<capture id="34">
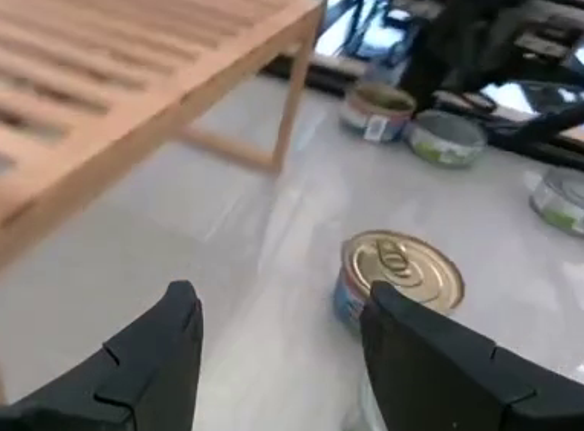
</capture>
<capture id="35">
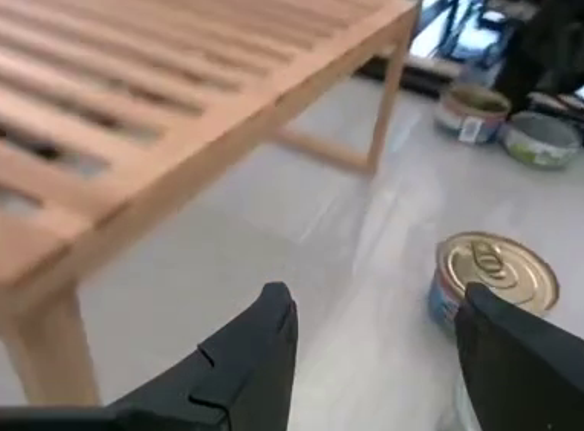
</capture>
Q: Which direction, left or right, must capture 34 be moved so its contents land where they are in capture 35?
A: right
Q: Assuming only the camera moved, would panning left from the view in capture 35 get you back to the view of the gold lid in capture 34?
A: no
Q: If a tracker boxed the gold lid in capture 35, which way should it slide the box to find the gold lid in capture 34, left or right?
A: left
